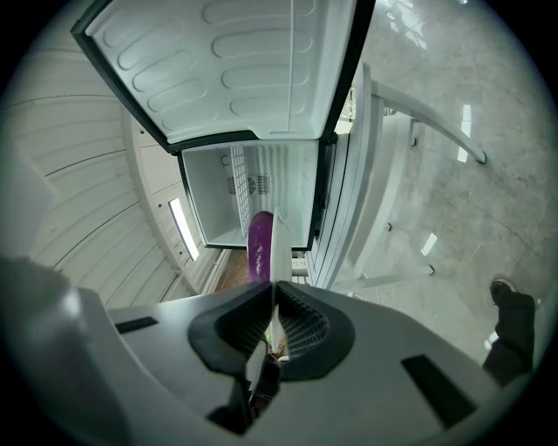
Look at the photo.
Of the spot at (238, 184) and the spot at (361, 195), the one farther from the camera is the spot at (238, 184).
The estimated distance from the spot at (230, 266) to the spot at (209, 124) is 3.87 m.
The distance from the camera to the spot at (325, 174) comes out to 0.41 m.
